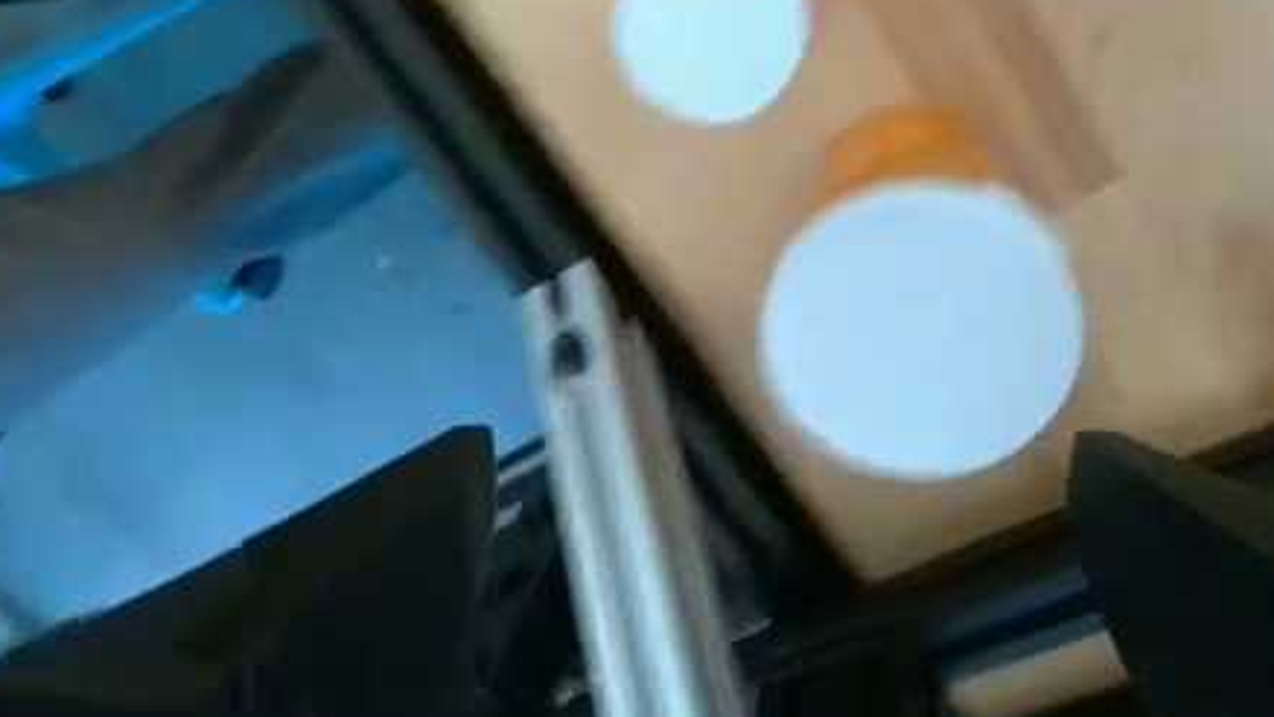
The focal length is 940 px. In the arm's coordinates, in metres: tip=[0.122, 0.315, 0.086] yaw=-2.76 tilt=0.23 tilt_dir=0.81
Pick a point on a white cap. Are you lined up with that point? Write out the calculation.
White cap: pixel (925, 313)
Spot straight below the gripper: (824, 337)
Error right in the image ≈ 0.013 m
Error up in the image ≈ 0.005 m
Image right, in the arm's axes = (cos(yaw), sin(yaw)) = (cos(-2.76), sin(-2.76)) = (-0.928, -0.372)
Image up, in the arm's axes = (-sin(yaw), cos(yaw)) = (0.372, -0.928)
Move = error right × image right + error up × image up = 0.013 × (-0.928, -0.372) + 0.005 × (0.372, -0.928) = (-0.010, -0.009) m
Target = tip + move = (0.122, 0.315) + (-0.010, -0.009) = (0.112, 0.306) m
Distance to move = √((-0.010)² + (-0.009)²) = 0.013 m
Lined up (within 0.02 m)? 0.013 < 0.02, so yes
